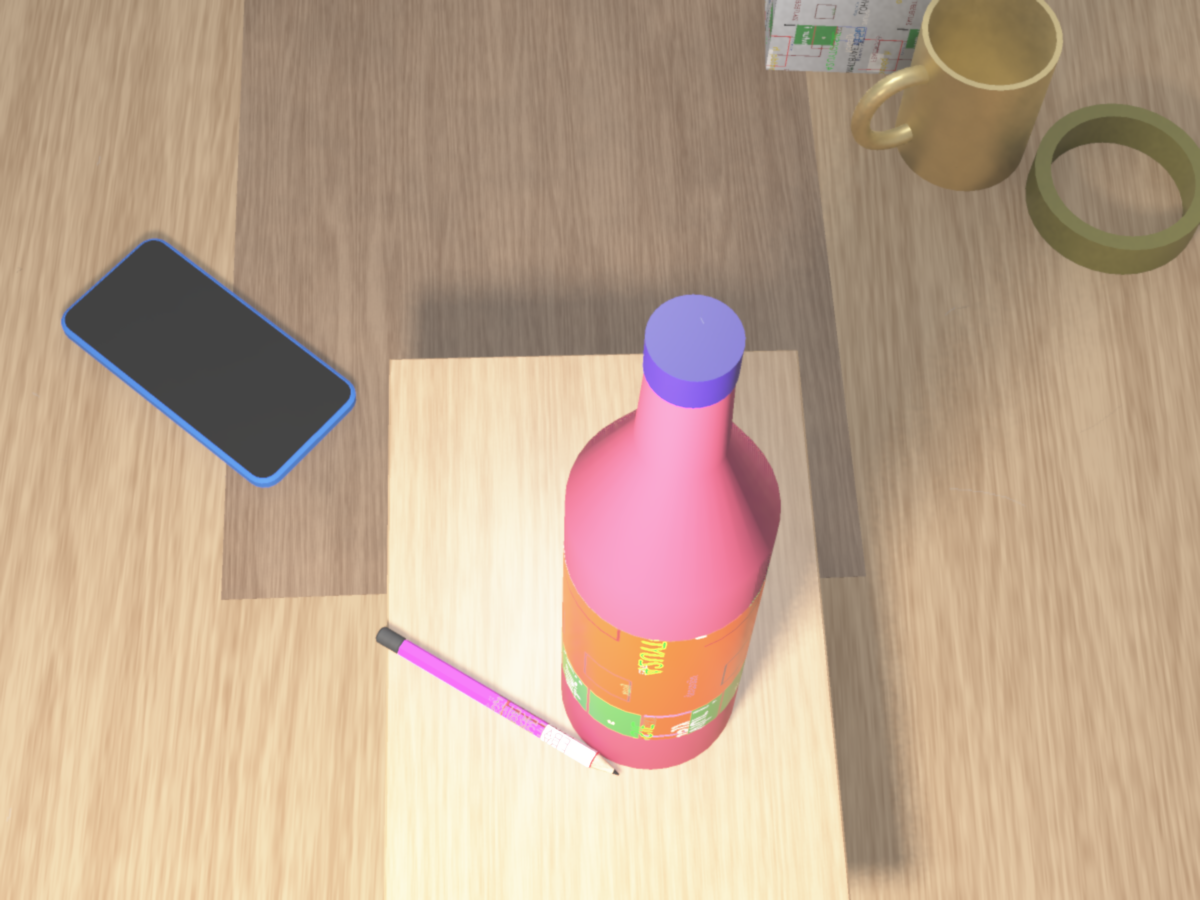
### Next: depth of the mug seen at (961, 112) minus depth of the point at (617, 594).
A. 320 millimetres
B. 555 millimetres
A.

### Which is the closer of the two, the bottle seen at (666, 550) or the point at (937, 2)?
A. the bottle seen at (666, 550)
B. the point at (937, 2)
A.

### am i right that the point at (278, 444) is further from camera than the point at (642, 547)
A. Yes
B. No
A.

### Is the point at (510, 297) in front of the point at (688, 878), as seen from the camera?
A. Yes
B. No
B.

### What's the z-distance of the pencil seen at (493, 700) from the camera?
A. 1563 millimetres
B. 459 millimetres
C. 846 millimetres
C.

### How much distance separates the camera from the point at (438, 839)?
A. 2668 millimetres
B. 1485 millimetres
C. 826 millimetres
C.

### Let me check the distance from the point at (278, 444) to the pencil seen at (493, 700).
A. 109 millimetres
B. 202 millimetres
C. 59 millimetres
B.

